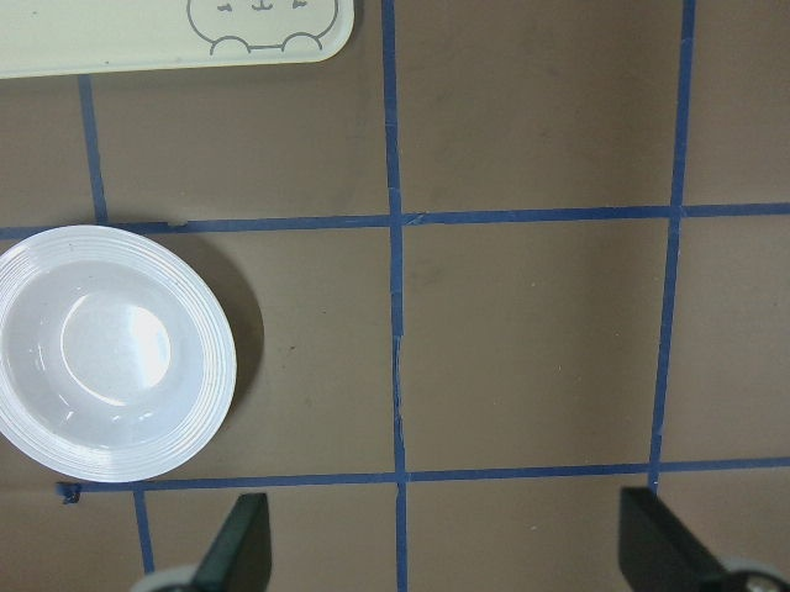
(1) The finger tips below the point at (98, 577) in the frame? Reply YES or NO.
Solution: NO
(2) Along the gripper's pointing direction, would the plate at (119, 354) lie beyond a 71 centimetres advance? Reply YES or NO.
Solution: NO
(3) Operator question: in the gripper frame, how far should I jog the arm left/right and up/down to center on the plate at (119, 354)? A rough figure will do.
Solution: 25 centimetres left, then 3 centimetres down
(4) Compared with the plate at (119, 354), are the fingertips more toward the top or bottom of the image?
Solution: bottom
